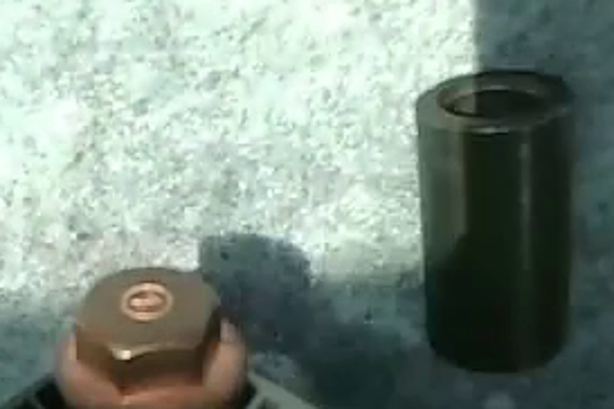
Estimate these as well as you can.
The segment joining the black cylindrical sleeve near (493, 219) and the copper-coloured hex-head bolt near (145, 338) has a length of 41mm.
The real-world width of the black cylindrical sleeve is close to 17mm.
The actual length of the black cylindrical sleeve is close to 36mm.
